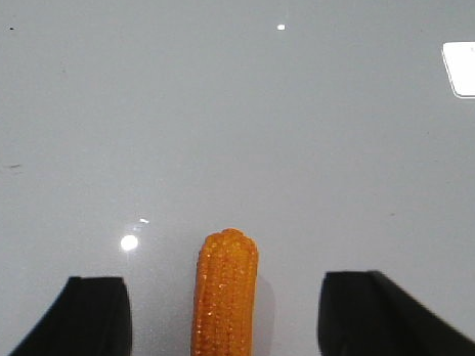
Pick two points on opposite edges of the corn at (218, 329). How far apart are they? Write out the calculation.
Physical span ≈ 3.9 cm
Edge pixels: (193, 328), (251, 332)
Apparent span = sqrt((251 - 193)^2 + (332 - 328)^2) = 58 px
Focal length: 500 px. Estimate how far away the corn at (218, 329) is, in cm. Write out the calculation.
Depth = focal length * physical span / apparent span = 500 * 3.9 / 58 = 33.6 cm
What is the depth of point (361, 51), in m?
0.550
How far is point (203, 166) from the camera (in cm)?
46.9
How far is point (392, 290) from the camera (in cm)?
10.4
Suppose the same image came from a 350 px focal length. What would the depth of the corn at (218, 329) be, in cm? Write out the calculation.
Depth = focal length * physical span / apparent span = 350 * 3.9 / 58 = 23.5 cm
